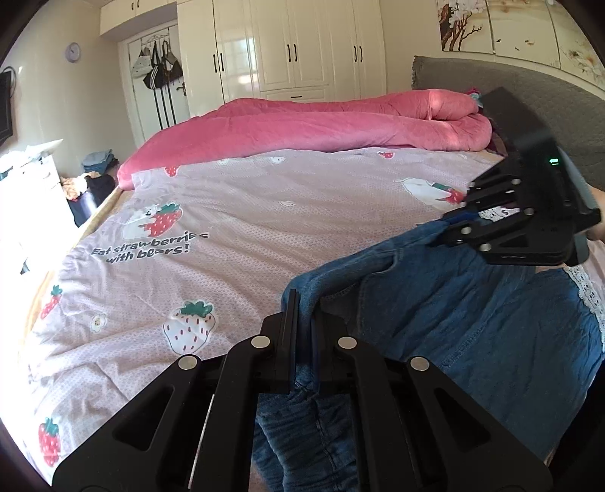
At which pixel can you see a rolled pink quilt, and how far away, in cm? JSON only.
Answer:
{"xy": [321, 121], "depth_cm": 61.9}

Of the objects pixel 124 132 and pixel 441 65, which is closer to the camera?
pixel 441 65

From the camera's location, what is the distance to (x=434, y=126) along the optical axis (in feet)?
2.257

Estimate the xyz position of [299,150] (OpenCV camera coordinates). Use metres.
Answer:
(-0.008, -0.249, 0.607)

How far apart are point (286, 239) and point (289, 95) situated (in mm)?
2509

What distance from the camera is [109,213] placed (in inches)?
18.83

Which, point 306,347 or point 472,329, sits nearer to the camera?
point 306,347

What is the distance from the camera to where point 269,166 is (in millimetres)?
537

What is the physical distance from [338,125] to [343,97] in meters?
2.246

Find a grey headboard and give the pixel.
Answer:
(511, 83)

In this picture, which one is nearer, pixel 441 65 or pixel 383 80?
pixel 441 65

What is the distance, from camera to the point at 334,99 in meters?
2.349

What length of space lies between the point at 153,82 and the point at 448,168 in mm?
3311

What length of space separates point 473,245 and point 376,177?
1.112 feet

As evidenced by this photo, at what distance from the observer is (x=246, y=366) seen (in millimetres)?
67

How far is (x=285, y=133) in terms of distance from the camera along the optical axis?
2.002 feet

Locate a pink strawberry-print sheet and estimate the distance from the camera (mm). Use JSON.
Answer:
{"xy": [227, 235], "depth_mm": 344}

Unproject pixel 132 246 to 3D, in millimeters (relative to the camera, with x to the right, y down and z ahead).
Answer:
(-305, 8, 339)

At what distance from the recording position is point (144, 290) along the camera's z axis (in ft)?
0.831

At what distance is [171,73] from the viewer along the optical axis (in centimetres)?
203.0
